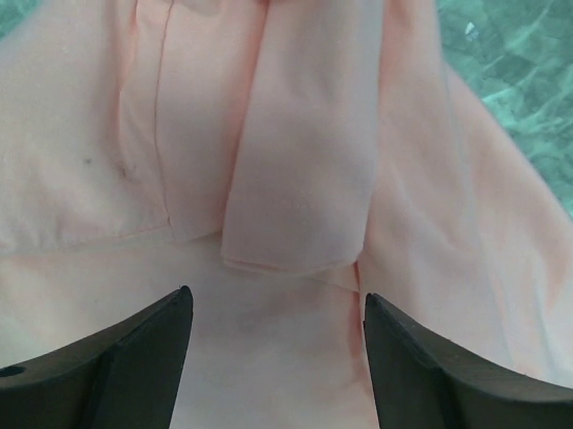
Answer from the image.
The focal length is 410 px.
For alignment with the pink cloth at pixel 156,146, the direction of travel is left.
The estimated depth of the pink cloth at pixel 156,146 from the camera is 16 cm.
